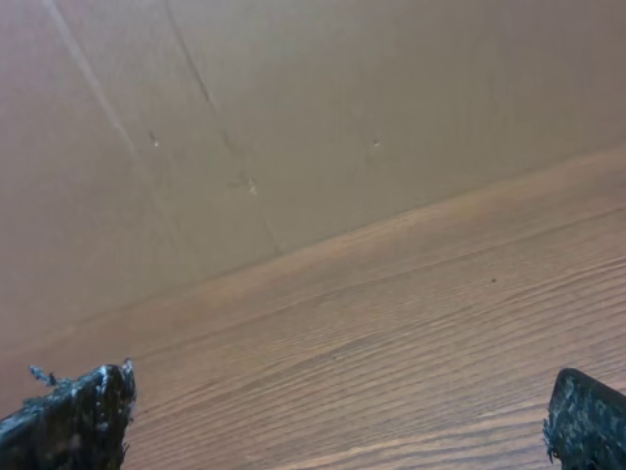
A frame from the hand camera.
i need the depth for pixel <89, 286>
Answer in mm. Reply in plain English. The camera sees pixel <89, 286> at a depth of 726 mm.
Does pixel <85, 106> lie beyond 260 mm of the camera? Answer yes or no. yes
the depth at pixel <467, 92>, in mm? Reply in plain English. Pixel <467, 92> is at a depth of 549 mm.
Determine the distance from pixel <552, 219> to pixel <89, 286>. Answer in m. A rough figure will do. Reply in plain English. The direct distance between pixel <552, 219> and pixel <89, 286> works out to 0.70 m.
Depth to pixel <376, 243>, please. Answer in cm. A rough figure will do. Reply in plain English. The distance from the camera to pixel <376, 243> is 57 cm.
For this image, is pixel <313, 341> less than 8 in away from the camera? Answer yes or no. no
